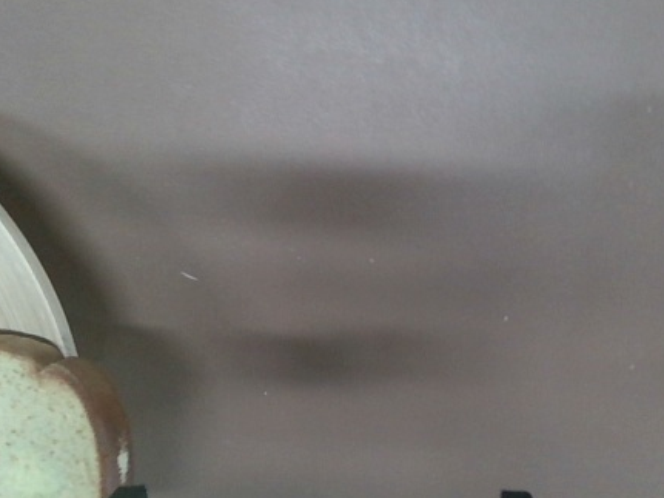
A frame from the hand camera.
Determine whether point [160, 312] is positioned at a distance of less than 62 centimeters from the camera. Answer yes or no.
yes
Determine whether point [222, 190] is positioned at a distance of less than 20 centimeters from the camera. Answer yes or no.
no
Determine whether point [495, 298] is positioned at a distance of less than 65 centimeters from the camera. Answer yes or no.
yes
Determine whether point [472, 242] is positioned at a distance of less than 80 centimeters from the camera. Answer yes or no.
yes
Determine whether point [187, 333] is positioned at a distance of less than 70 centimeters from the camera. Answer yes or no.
yes
